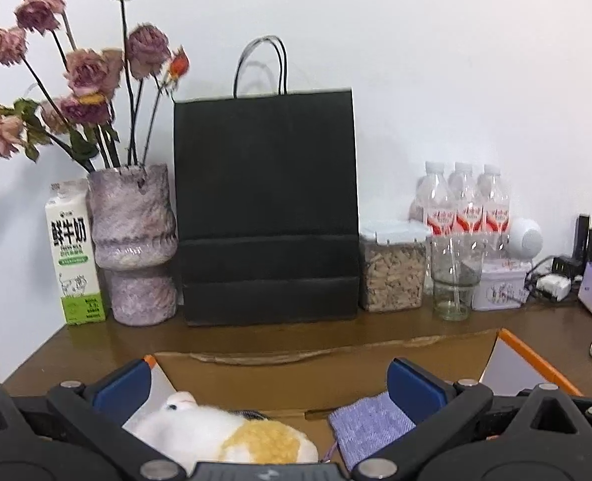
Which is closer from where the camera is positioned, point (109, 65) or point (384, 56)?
point (109, 65)

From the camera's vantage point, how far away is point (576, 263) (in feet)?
2.035

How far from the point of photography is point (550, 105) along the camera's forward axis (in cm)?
60.8

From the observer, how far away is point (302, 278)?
52.2 centimetres

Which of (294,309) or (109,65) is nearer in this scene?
(109,65)

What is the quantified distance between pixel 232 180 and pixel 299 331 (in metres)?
0.228

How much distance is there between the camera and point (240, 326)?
52.1 centimetres

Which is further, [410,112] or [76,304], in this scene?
[410,112]

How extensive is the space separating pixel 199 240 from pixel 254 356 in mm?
247

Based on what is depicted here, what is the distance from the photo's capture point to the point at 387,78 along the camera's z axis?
587mm

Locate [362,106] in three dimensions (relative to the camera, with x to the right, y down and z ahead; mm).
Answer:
(114, -227, 595)

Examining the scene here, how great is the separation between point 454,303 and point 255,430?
0.418 meters

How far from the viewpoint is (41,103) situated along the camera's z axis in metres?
0.447

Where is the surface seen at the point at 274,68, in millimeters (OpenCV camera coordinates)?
(-32, -286, 573)

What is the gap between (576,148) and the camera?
62.8cm

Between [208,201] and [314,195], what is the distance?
0.476ft

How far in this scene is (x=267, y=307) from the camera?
52.3 centimetres

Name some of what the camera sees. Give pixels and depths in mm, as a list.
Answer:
- white-and-yellow plush toy (223, 434): 191 mm
- black paper bag (268, 205): 506 mm
